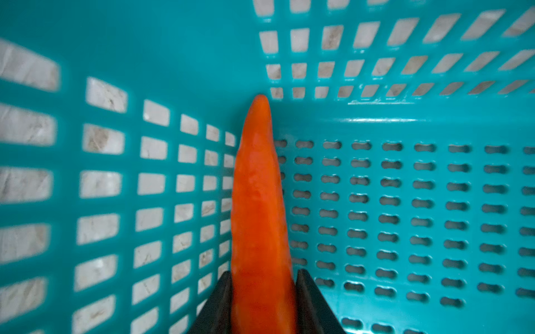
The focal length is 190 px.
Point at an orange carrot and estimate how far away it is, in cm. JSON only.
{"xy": [264, 312], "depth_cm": 7.4}
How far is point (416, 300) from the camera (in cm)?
9.8
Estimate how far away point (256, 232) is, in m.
0.083
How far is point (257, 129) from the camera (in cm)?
9.3
